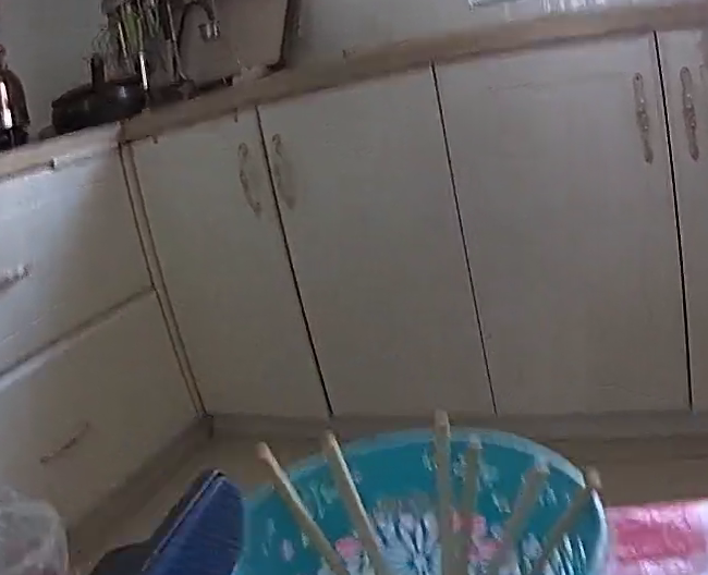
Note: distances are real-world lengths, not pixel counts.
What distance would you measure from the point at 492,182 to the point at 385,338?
1.278 feet

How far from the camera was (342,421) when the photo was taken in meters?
1.456

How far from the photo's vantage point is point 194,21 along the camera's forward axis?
177.7 cm

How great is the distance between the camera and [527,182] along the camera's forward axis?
1.097 metres

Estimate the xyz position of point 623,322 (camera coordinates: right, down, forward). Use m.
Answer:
(0.470, 0.063, 1.105)

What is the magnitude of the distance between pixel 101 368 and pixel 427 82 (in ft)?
2.919

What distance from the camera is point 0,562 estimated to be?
2.987 ft

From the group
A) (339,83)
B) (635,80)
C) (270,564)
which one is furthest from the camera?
(339,83)

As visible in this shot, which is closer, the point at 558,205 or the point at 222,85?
the point at 558,205

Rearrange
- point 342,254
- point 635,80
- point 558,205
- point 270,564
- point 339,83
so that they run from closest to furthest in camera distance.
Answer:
point 270,564, point 635,80, point 558,205, point 339,83, point 342,254

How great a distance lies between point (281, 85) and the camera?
4.064 feet

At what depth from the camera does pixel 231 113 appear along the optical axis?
130.6 centimetres

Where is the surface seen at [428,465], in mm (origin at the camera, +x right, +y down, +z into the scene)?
(28, 72, 262)

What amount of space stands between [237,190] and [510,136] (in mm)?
574

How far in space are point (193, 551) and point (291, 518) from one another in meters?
0.156

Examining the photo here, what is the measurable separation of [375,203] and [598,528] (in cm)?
107.8

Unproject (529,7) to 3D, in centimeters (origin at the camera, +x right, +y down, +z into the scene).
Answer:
(41.0, -70.2, 151.9)

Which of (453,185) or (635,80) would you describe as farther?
(453,185)

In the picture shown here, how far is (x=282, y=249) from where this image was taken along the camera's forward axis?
53.55 inches

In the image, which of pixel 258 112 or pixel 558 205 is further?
pixel 258 112

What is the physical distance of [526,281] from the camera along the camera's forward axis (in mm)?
1158

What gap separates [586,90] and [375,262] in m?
0.508

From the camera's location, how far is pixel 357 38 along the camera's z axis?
1702 millimetres
